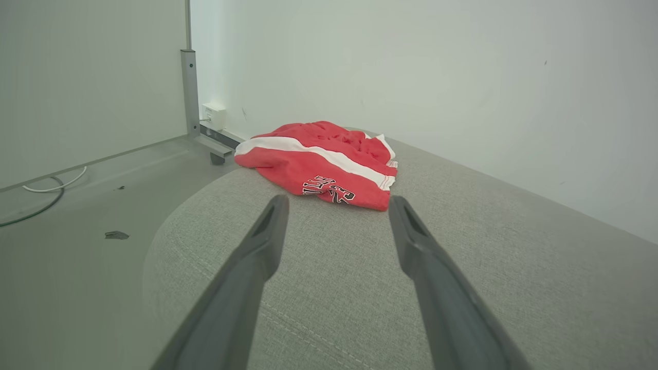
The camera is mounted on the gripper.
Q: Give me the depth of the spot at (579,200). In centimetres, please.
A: 61.6 cm or so.
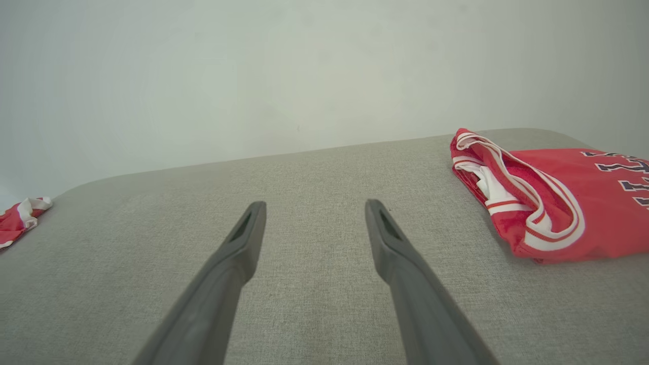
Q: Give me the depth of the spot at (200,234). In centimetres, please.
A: 28.8 cm or so.
